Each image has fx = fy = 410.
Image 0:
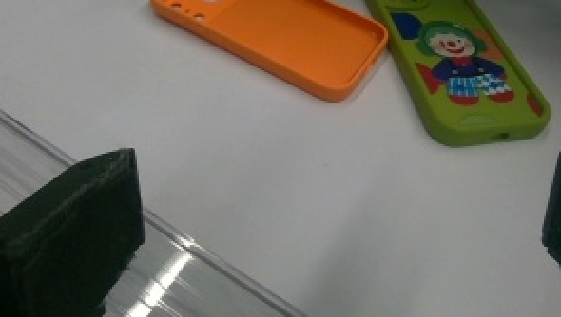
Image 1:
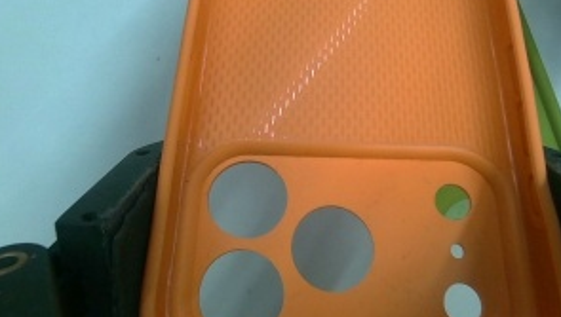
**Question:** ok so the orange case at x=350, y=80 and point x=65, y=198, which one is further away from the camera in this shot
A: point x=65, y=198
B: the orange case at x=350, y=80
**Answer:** A

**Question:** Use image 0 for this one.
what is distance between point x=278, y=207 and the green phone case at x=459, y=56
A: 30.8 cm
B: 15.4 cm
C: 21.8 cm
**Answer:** B

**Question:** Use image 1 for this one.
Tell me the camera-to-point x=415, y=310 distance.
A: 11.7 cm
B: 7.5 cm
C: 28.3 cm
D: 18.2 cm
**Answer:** B

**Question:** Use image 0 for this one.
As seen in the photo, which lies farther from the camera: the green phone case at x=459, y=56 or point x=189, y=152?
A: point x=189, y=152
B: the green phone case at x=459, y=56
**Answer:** B

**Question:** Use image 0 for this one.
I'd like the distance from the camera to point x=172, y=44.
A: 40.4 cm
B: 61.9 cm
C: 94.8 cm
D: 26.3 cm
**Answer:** D

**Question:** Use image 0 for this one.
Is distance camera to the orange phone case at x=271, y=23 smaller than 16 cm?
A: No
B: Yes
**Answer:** A

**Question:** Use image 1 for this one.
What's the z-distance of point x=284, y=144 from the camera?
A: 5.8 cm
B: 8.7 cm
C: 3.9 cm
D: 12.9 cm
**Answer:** B

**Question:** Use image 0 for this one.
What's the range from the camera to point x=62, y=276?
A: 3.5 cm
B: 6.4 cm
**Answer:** B

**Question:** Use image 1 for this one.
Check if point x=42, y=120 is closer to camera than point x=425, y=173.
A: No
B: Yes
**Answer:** A

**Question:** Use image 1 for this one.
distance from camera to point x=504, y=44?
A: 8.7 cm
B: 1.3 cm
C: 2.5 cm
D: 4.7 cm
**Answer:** A

